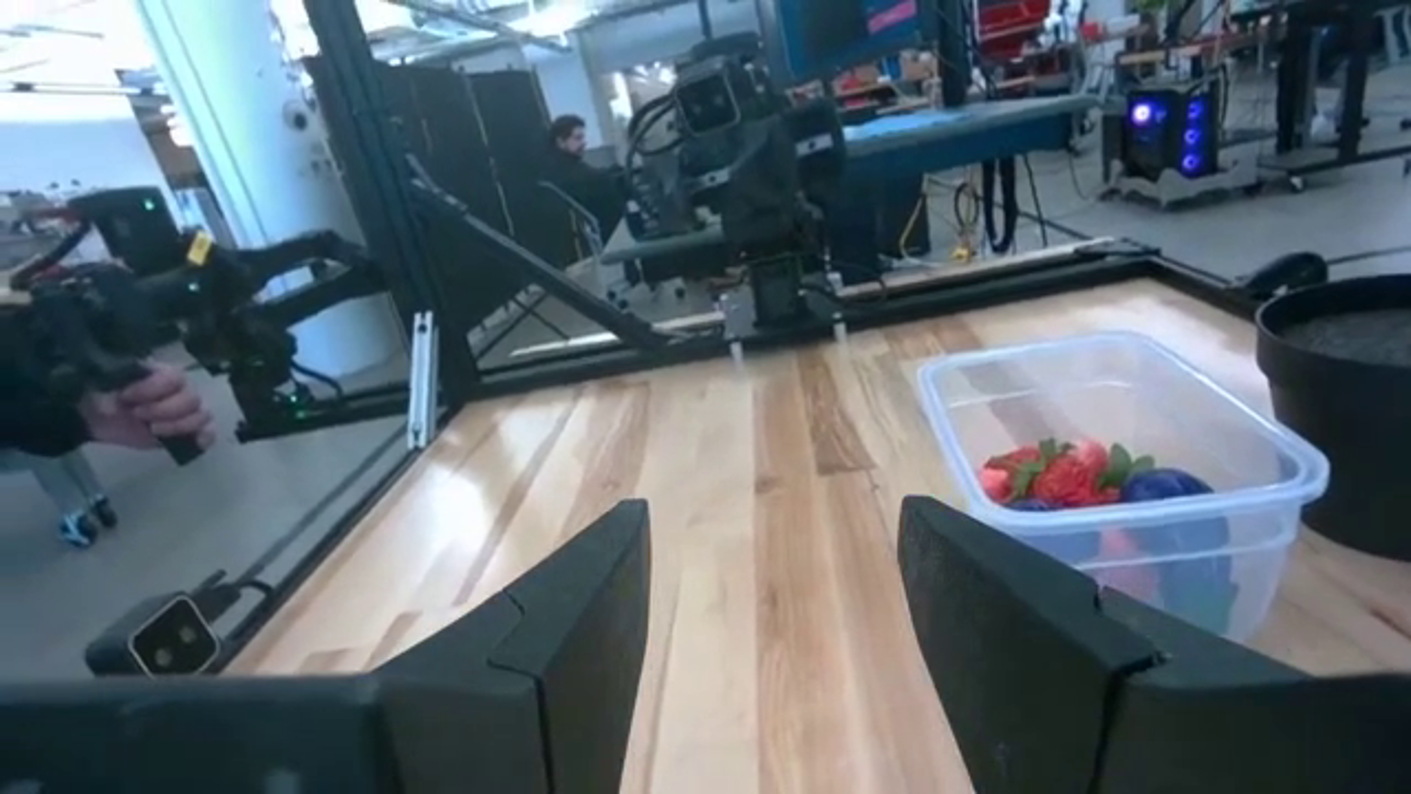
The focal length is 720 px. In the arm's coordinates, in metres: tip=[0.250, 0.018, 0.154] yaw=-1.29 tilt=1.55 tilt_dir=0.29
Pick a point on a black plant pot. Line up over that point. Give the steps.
Black plant pot: at (1334, 367)
Going straight down, the gripper lands: below the picture
Error right in the picture ≈ 0.237 m
Error up in the picture ≈ 0.183 m
Picture right, in the arm's axes = (cos(yaw), sin(yaw)) = (cos(-1.29), sin(-1.29)) = (0.277, -0.961)
Picture up, in the arm's axes = (-sin(yaw), cos(yaw)) = (0.961, 0.277)
Move = error right × picture right + error up × picture up = 0.237 × (0.277, -0.961) + 0.183 × (0.961, 0.277) = (0.242, -0.177) m
Target = tip + move = (0.250, 0.018) + (0.242, -0.177) = (0.492, -0.159) m
Length of the move = √(0.242² + (-0.177)²) = 0.300 m
Lined up before the move (within 0.02 m)? 0.300 ≥ 0.02, so no
